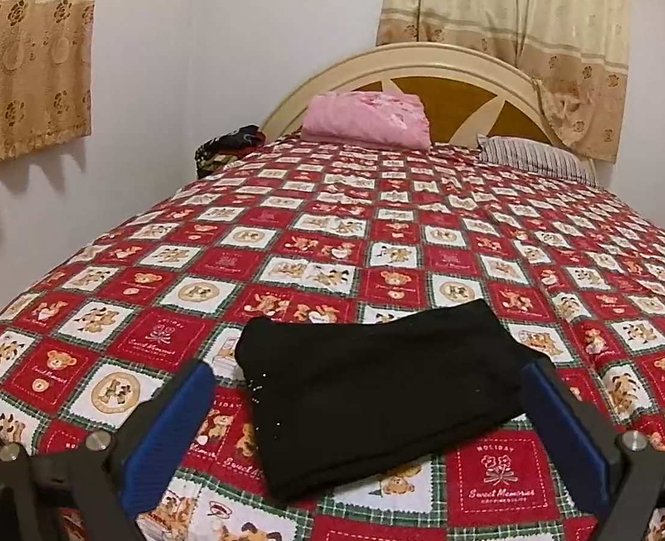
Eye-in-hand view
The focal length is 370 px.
Give me the range from the camera to point x=330, y=310. 0.444 m.
How far is point x=581, y=471 from me, looking through this camera? 0.063 m.
I need to know: is point x=551, y=424 nearer the camera than point x=307, y=102 is? Return a boolean. True
distance camera point x=515, y=34 1.499 m.
Please report the distance between the lens and point x=150, y=479. 0.071 m.
What's the depth to point x=479, y=115? 1.699 m.
Point x=330, y=310 from point x=307, y=102, distance? 1.684 m.
